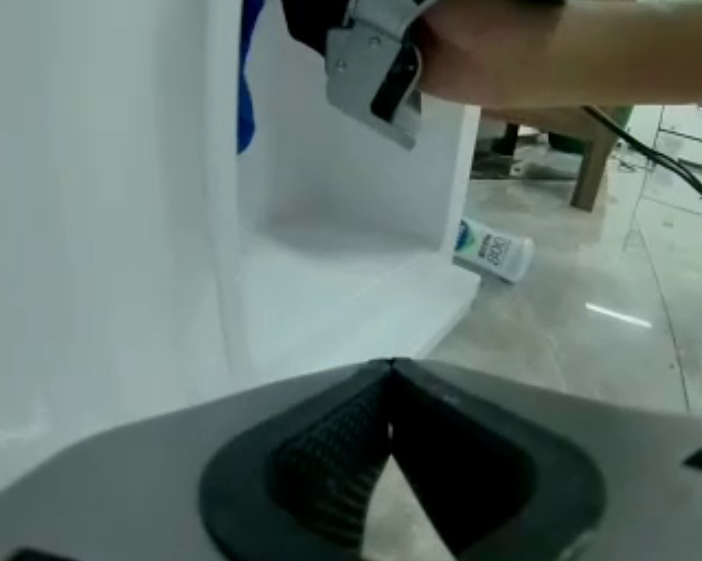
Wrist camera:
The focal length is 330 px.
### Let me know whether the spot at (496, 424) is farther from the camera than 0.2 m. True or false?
false

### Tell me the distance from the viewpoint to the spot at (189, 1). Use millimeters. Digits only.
73

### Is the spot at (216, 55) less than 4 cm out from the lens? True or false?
false

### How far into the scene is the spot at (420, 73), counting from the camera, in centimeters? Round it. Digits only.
15

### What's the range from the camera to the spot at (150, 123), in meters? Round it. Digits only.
0.08

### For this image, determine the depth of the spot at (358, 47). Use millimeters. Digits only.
134

